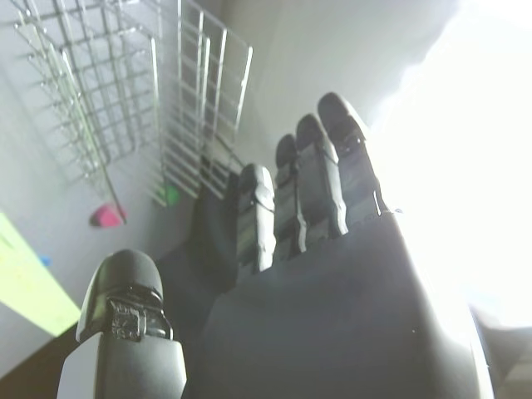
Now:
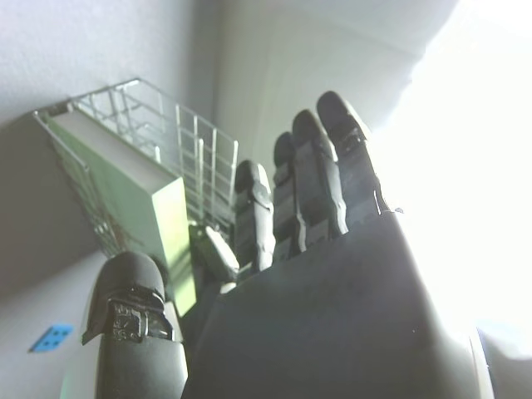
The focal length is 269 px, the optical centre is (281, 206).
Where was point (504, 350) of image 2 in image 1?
[485, 320]
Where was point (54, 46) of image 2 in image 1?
out of view
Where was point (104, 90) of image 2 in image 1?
out of view
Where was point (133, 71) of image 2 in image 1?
out of view
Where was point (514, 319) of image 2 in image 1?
[502, 292]
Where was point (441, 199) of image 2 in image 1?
[462, 159]
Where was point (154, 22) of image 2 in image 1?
out of view
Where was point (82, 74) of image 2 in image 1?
out of view
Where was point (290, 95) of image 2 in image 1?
[314, 14]
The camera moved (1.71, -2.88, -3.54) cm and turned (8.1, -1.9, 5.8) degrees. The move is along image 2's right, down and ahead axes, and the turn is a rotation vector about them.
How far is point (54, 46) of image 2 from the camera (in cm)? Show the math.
Match in image 1: out of view, so can't triangulate
Depth: about 21.7 cm
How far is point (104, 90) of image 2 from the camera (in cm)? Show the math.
Match in image 1: out of view, so can't triangulate
Depth: about 27.1 cm
